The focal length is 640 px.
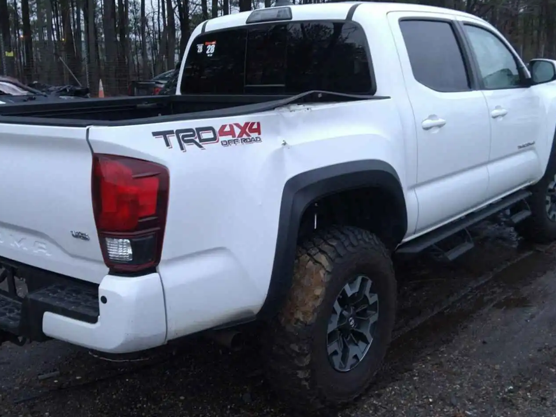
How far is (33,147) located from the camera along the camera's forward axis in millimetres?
2494

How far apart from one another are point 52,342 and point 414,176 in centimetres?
249

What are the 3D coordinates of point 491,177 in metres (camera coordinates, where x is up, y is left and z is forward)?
(0.22, -1.49, 4.56)

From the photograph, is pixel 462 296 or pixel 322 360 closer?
pixel 322 360

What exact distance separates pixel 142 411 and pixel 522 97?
3.64 meters

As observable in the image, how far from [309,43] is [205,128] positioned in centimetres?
160

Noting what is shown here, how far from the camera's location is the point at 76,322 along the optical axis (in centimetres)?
241

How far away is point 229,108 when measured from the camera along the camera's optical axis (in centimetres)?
272

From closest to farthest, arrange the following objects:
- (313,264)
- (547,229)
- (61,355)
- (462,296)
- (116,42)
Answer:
(313,264)
(61,355)
(462,296)
(547,229)
(116,42)

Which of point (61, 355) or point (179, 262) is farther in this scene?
point (61, 355)

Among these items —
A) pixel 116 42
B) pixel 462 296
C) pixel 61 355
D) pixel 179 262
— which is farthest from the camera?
pixel 116 42

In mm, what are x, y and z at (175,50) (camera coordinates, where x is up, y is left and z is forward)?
(7365, 4779, 29532)

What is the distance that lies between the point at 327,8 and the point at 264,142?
4.87ft

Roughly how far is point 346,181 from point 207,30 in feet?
6.47

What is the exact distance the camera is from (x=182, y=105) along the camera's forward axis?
439 centimetres

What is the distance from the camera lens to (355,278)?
3.20 m

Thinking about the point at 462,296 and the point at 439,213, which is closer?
the point at 439,213

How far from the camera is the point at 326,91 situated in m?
3.46

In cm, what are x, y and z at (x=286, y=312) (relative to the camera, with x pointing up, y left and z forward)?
(-47, -4, 289)

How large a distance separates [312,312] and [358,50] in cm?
159

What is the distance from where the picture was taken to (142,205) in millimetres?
2289

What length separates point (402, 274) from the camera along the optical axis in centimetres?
529

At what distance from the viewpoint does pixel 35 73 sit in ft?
84.8
